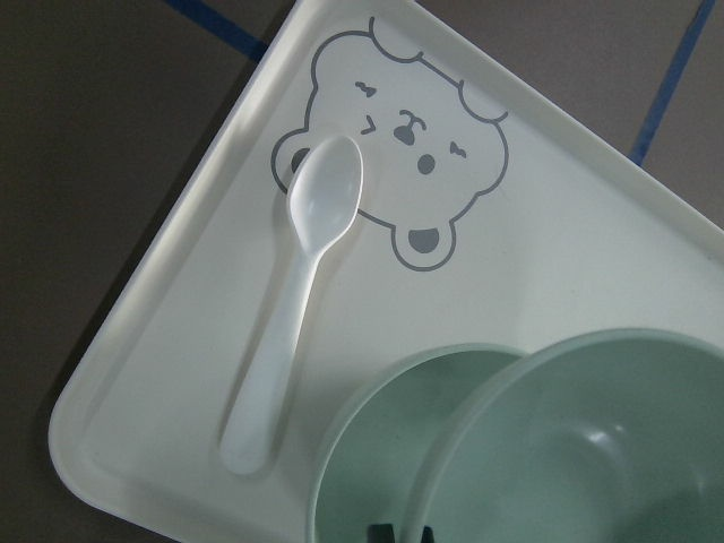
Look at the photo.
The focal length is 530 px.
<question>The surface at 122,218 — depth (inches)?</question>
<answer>I'd estimate 9.1 inches.</answer>
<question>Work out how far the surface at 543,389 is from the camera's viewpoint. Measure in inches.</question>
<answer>I'd estimate 7.6 inches.</answer>
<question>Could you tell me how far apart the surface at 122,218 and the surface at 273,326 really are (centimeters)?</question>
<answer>Approximately 8.1 centimeters.</answer>
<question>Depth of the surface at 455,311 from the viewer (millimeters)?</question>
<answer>Estimated at 272 millimeters.</answer>
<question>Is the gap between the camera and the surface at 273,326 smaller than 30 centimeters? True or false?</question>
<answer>true</answer>
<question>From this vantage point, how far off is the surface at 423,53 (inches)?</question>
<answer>Somewhere near 10.5 inches.</answer>
